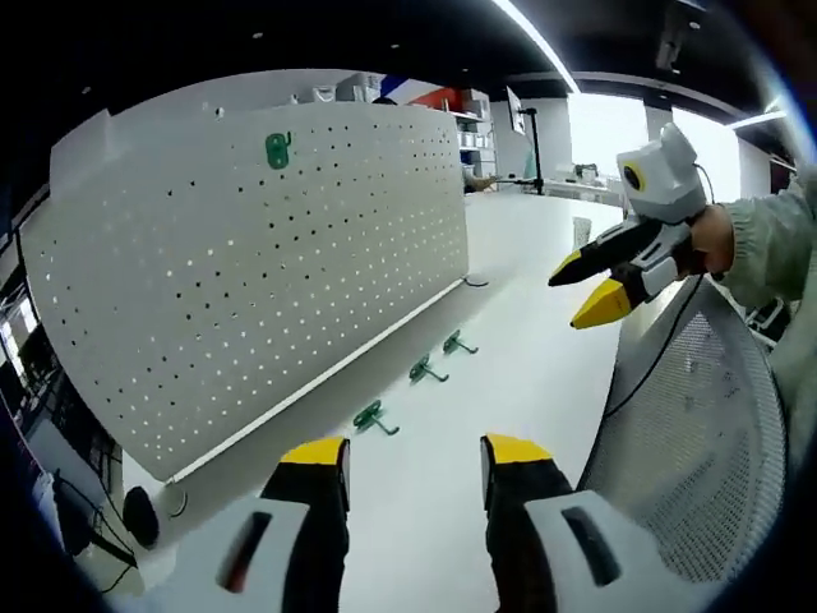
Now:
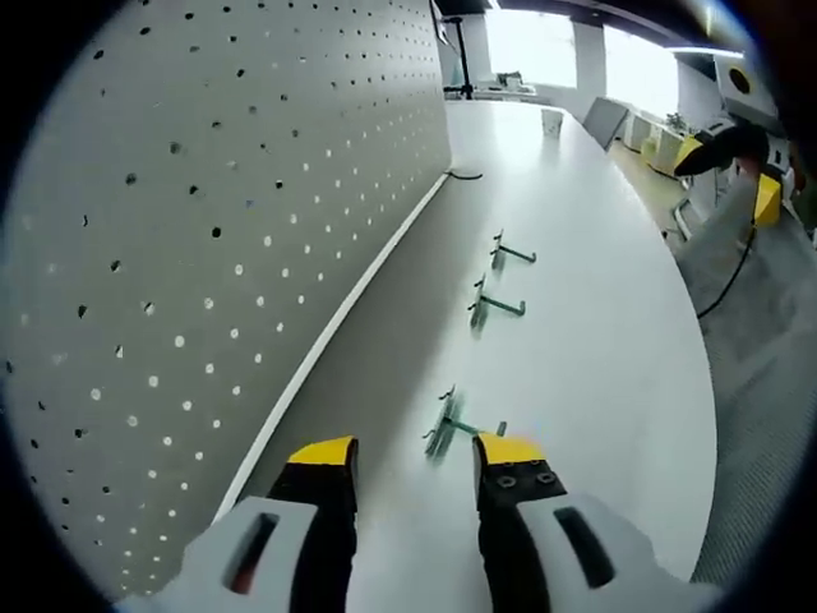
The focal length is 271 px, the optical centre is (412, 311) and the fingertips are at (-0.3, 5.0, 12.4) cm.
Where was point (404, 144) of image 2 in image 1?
[419, 247]
